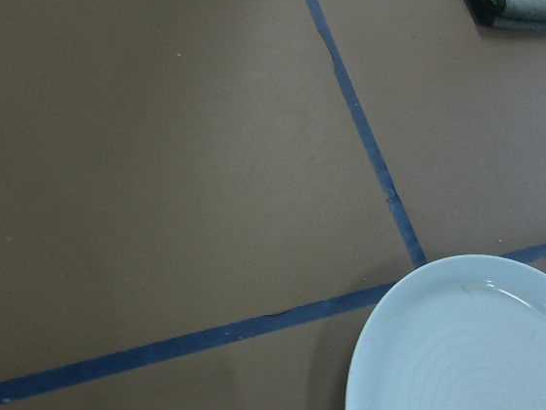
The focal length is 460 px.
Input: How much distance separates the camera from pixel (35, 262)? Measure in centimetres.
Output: Roughly 23.1 cm
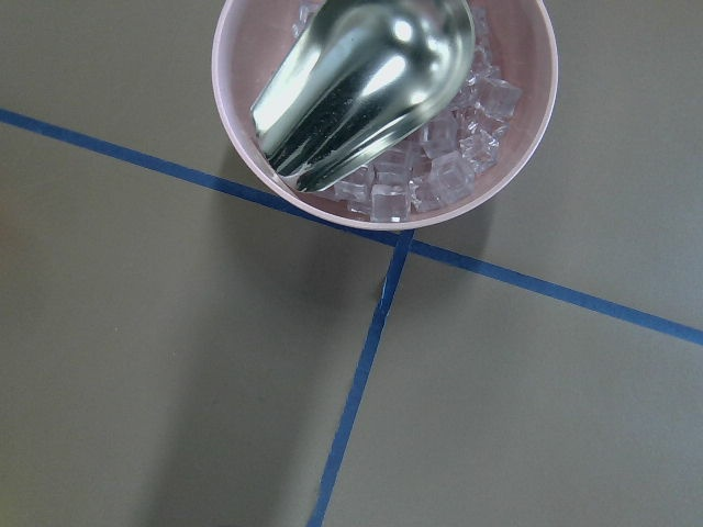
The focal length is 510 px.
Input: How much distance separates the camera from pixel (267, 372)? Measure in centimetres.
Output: Roughly 36.7 cm
